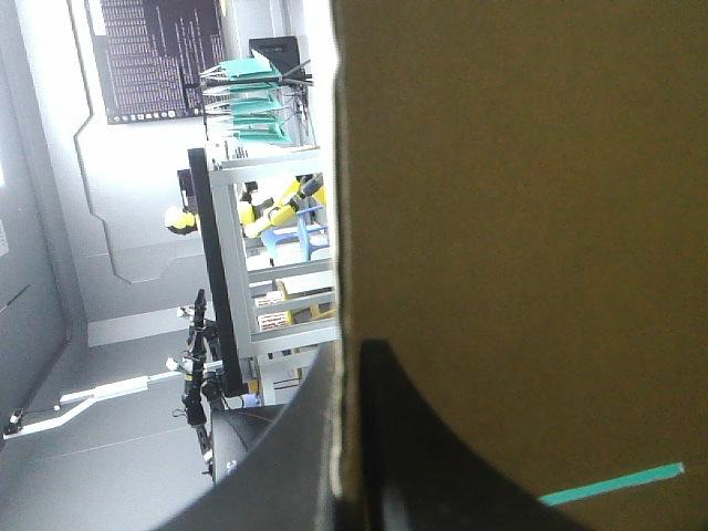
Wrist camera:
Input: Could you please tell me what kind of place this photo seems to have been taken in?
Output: It looks like an indoor lab or workshop with robotic equipment.
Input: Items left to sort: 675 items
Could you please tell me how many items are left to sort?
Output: 675 items
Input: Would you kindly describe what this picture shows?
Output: A large plain brown panel fills the right side above dark, blurry gripper parts, while a sideways view of a room with a pale metal frame, yellow and black equipment and stacked teal items appears on the left.
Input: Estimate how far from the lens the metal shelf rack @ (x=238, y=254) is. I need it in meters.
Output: approx. 1.8 m
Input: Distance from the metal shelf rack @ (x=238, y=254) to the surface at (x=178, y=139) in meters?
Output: approx. 3.5 m
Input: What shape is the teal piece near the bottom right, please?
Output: A long, thin strip
